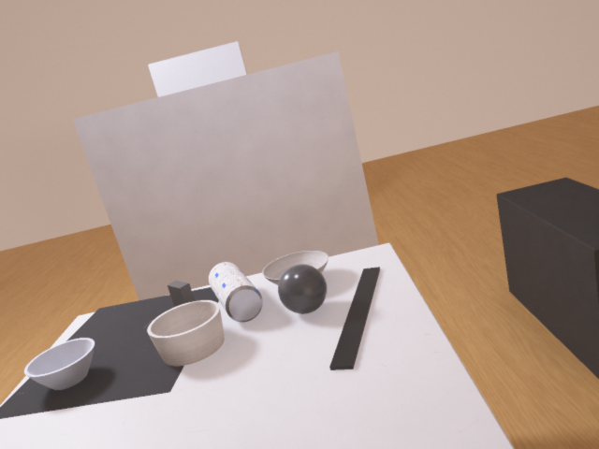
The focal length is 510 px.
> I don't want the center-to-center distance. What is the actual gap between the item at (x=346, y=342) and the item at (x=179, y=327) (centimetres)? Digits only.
16
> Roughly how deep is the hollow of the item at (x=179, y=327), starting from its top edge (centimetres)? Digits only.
4
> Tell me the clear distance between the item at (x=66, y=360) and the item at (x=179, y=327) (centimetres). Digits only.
8
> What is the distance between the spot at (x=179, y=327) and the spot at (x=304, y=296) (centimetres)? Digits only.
19
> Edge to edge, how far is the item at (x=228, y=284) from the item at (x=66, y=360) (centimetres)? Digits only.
17
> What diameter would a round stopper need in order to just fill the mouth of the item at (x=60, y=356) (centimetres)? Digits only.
8
